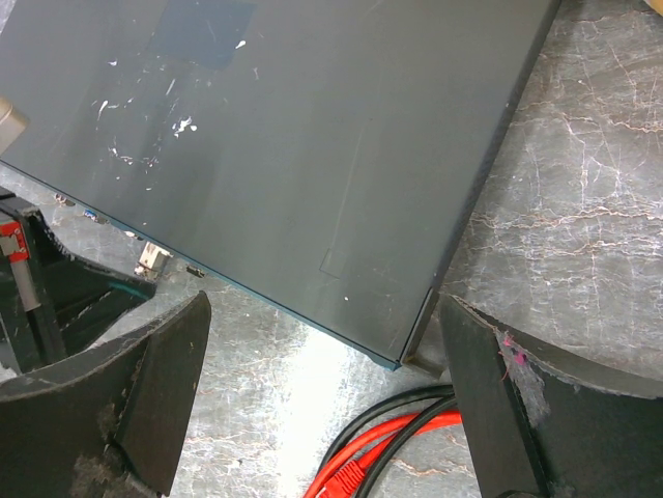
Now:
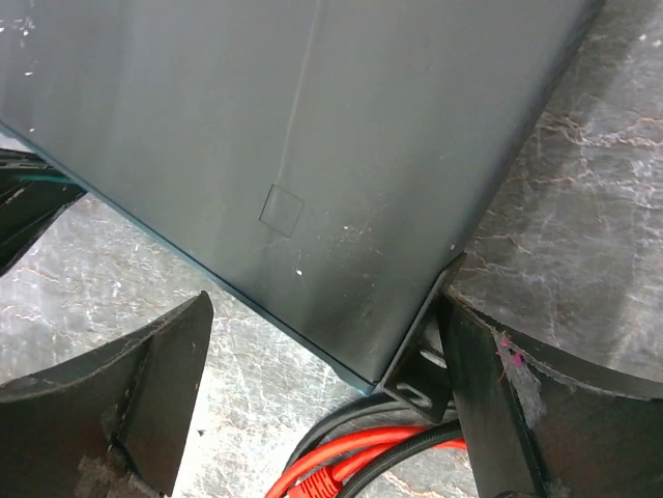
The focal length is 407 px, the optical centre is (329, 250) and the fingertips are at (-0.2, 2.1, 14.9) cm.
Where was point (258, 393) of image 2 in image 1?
[294, 416]
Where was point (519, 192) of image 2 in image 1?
[465, 255]
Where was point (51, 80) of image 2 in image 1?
[164, 192]
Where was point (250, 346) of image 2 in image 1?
[288, 377]
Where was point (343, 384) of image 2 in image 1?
[363, 394]
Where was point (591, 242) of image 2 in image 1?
[507, 280]
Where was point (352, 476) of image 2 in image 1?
[373, 463]
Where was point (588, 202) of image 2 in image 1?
[502, 259]
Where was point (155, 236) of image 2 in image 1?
[233, 283]
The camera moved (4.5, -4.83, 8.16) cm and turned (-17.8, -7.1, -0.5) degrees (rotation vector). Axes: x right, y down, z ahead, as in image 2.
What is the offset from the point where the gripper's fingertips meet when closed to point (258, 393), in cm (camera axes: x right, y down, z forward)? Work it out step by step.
Match in image 1: (294, 416)
Lens distortion: small
Without the rotation = (294, 416) rotated by (17.8, 7.1, 0.5) degrees = (345, 281)
Shift in y = 281 - 393 = -112 px
Pixels from centre = 281 - 250 = 31 px
Depth = (focal length * move down - pixels from centre * move ahead) / shift = (407 * (-4.83) - 31 * 8.16) / (-112) = (-1965.81 - 252.96) / (-112) = -2218.77 / (-112) = 19.8 cm
Right of the camera = (x - centre x) * depth / focal length = (258 - 329) * 19.8 / 407 = -3.5 cm
Down from the camera = (y - centre y) * depth / focal length = (393 - 250) * 19.8 / 407 = 7.0 cm
From the fingertips = (right, down, depth) - fingertips = (-3.5, 7.0, 19.8) - (-0.2, 2.1, 14.9) = (-3.3, 4.9, 4.9) cm
Would the fingertips close on that exact spot? no
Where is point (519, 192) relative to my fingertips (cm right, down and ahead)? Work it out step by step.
Match in image 1: (465, 255)
Lens distortion: small
Without the rotation = (465, 255) rotated by (17.8, 7.1, 0.5) degrees = (533, 123)
Shift in y = 123 - 192 = -69 px
Pixels from centre = 123 - 250 = -127 px
Depth = (focal length * move down - pixels from centre * move ahead) / shift = (407 * (-4.83) - (-127) * 8.16) / (-69) = (-1965.81 - (-1036.32)) / (-69) = -929.49 / (-69) = 13.5 cm
Right of the camera = (x - centre x) * depth / focal length = (519 - 329) * 13.5 / 407 = 6.3 cm
Down from the camera = (y - centre y) * depth / focal length = (192 - 250) * 13.5 / 407 = -1.9 cm
From the fingertips = (right, down, depth) - fingertips = (6.3, -1.9, 13.5) - (-0.2, 2.1, 14.9) = (6.5, -4.0, -1.4) cm
Would the fingertips close on that exact spot? no
